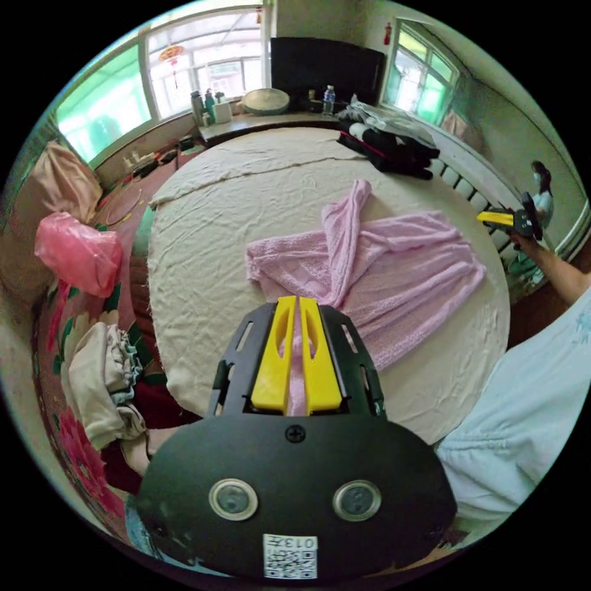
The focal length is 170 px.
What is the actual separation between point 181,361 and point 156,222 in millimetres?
369

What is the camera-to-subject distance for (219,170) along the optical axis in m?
0.42

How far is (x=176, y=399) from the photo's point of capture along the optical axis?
0.19m

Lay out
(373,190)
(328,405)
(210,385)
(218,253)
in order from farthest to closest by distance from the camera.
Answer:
(373,190) > (218,253) > (210,385) > (328,405)

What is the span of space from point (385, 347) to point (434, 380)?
123 mm

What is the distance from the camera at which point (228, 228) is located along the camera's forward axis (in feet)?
1.05

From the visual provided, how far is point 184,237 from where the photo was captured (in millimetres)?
309

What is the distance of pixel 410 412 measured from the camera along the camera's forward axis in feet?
0.65

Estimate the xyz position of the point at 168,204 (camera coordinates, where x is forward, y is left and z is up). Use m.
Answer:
(0.360, 0.365, 0.266)

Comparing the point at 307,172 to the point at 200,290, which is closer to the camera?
the point at 200,290

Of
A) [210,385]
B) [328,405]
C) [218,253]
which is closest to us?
[328,405]

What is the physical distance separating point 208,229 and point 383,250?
34.9cm

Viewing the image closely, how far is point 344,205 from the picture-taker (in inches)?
13.79

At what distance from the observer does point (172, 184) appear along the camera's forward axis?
403 millimetres

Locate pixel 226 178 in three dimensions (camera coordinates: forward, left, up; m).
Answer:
(0.399, 0.207, 0.345)

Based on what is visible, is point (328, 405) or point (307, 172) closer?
point (328, 405)

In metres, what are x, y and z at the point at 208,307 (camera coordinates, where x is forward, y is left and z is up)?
(0.251, 0.143, -0.013)

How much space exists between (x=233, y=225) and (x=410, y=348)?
0.40 metres

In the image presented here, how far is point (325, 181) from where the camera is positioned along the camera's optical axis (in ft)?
1.33

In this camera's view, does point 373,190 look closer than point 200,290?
No

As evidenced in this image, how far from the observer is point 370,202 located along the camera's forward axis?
0.38 meters

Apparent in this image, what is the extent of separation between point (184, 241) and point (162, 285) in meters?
0.10
